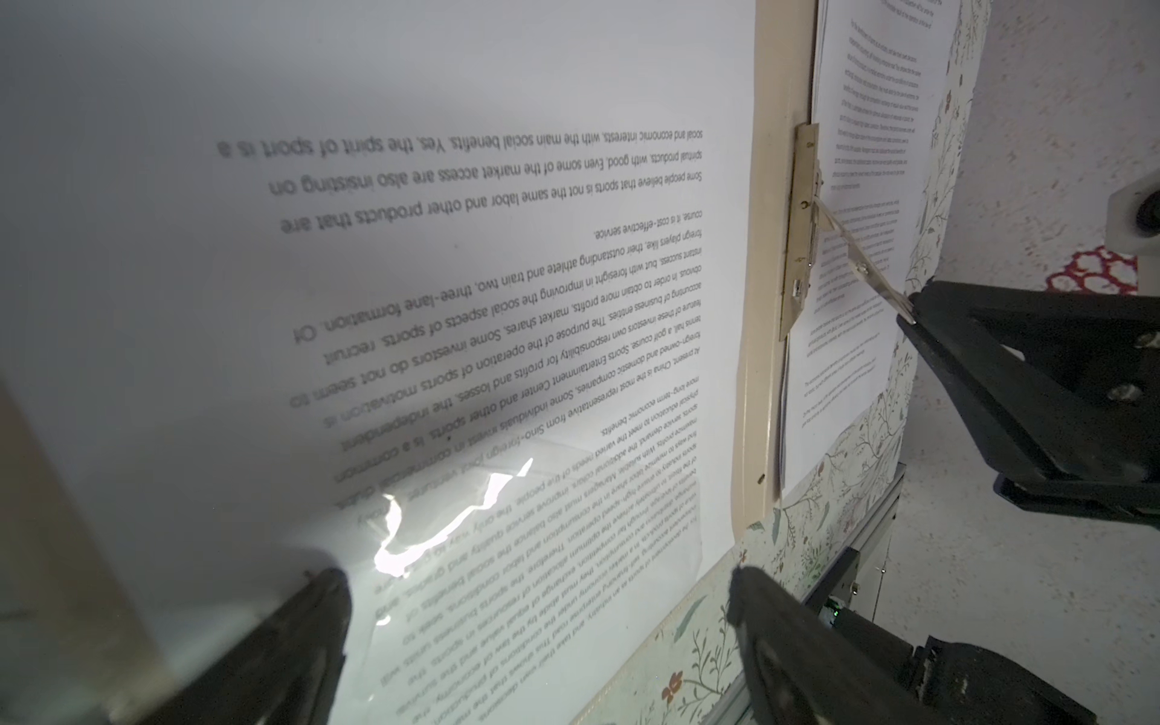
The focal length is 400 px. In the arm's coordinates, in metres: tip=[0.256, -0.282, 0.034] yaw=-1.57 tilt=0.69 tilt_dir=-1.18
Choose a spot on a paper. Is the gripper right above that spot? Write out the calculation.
Paper: pixel (884, 41)
Going straight down, the gripper lands at: (474, 522)
Offset right in the picture ≈ 0.273 m
Offset up in the picture ≈ 0.188 m
Picture right, in the arm's axes = (cos(yaw), sin(yaw)) = (cos(-1.57), sin(-1.57)) = (0.001, -1.000)
Picture up, in the arm's axes = (-sin(yaw), cos(yaw)) = (1.000, 0.001)
Move = offset right × picture right + offset up × picture up = 0.273 × (0.001, -1.000) + 0.188 × (1.000, 0.001) = (0.188, -0.273) m
Goal = tip + move = (0.256, -0.282) + (0.188, -0.273) = (0.444, -0.555) m
Distance to move = √(0.188² + (-0.273)²) = 0.331 m
Lined up (within 0.02 m)? 0.331 ≥ 0.02, so no
